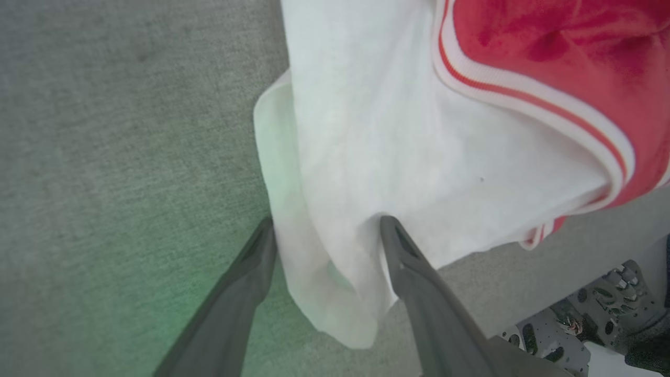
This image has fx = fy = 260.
Compute the depth of pixel x=226, y=66 in camera coordinates. [mm] Roughly is fine. Tell me briefly.
=> About 86 mm.
How far back from the lens is pixel x=265, y=79 (mm)? Roughly is fine. Tell me briefly.
=> Around 92 mm.
What's the as-the-crow-flies distance from pixel x=76, y=36 to pixel x=88, y=341 (mm)? Roughly is fine. Tell me briefly.
=> About 104 mm, straight-line.
What is the distance between the camera and pixel x=80, y=259 (mm)? Roughly is fine. Tell me briefly.
=> I'd estimate 83 mm.
